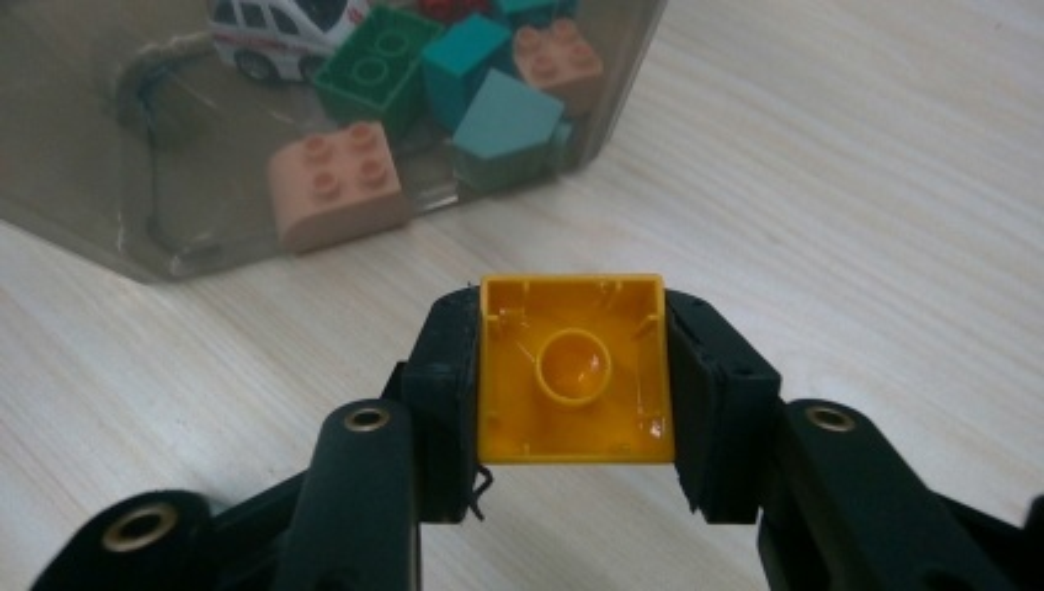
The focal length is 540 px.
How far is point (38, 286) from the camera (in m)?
0.195
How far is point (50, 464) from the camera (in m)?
0.170
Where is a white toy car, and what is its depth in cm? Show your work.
Pixel: (277, 35)
Edges: (215, 40), (343, 40)
Size in pixels = 343 - 215 = 128 px
Real size ~ 2.6 cm
Depth = focal length * real size / size in pixels = 540 * 2.6 / 128 = 11.0 cm
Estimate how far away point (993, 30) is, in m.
0.257
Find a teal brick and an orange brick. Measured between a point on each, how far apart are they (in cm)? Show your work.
Teal brick: pixel (368, 82), depth ~ 13.7 cm
Orange brick: pixel (338, 200), depth ~ 17.8 cm
Gap across the image ~ 3.2 cm
Depth gap = 17.8 - 13.7 = 4.1 cm
Straight-line distance = sqrt(gap across the image**2 + depth gap**2) = sqrt(3.2**2 + 4.1**2) = 5.2 cm
